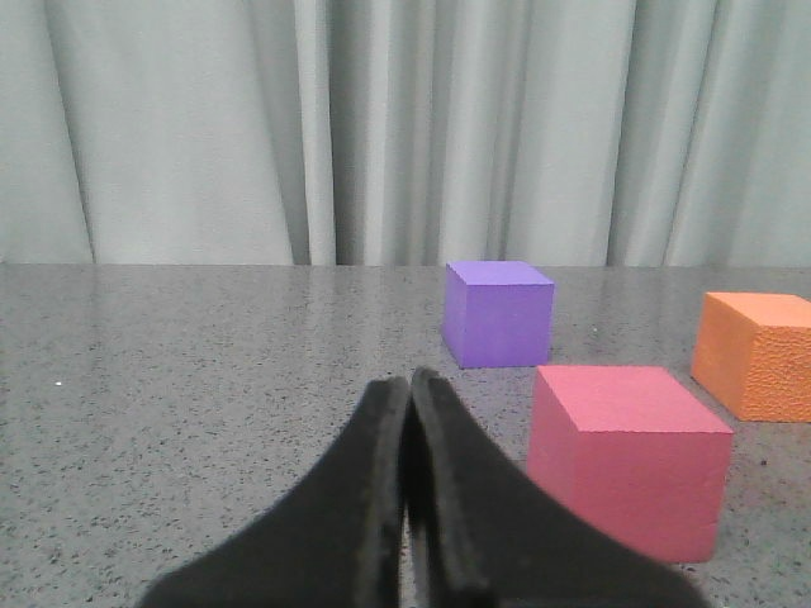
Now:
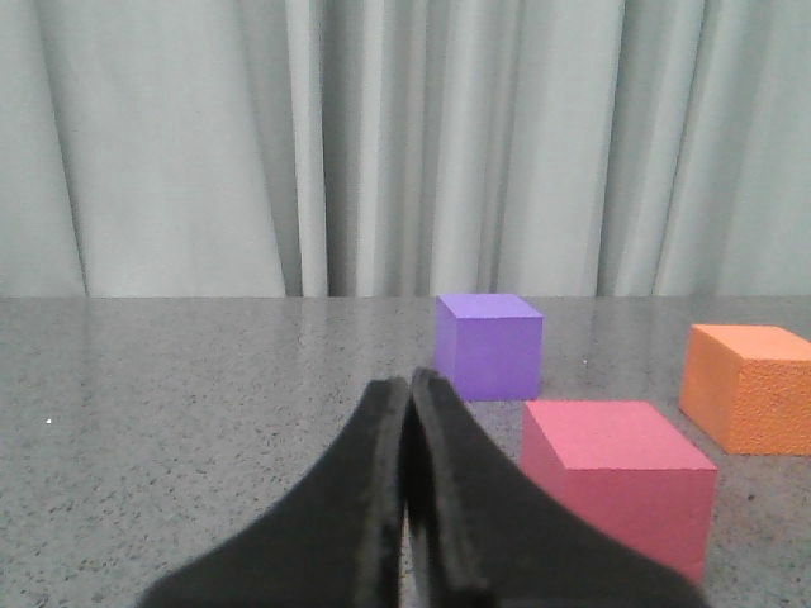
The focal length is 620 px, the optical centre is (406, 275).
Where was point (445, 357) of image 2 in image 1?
[454, 324]
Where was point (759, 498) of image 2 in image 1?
[772, 463]
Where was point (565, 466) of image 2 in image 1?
[578, 428]
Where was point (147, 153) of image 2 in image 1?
[153, 118]
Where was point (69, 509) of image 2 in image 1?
[79, 469]
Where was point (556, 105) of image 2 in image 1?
[569, 70]
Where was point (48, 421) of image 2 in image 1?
[58, 383]
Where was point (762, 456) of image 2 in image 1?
[774, 423]
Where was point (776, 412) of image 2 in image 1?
[790, 379]
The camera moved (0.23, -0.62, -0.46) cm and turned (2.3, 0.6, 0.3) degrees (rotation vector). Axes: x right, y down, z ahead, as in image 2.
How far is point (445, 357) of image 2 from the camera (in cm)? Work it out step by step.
In image 1: (454, 324)
Lens distortion: small
Corrected for the turn = (454, 324) rotated by (-2.3, -0.6, -0.3) degrees = (448, 349)
Disparity in y = 349 - 357 = -8 px, too small to triangulate
Estimated depth ≈ 44.1 cm
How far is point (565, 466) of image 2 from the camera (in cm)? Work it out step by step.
In image 1: (578, 428)
Lens distortion: small
Corrected for the turn = (578, 428) rotated by (-2.3, -0.6, -0.3) degrees = (574, 453)
Disparity in y = 453 - 466 = -13 px
Pixels from centre = 453 - 275 = 178 px
Depth = (focal length × move down - pixels from centre × move ahead) / disparity = (620 × (-0.62) - 178 × (-0.46)) / (-13) = (-384.4 - (-81.88)) / (-13) = -302.52 / (-13) = 23.3 cm
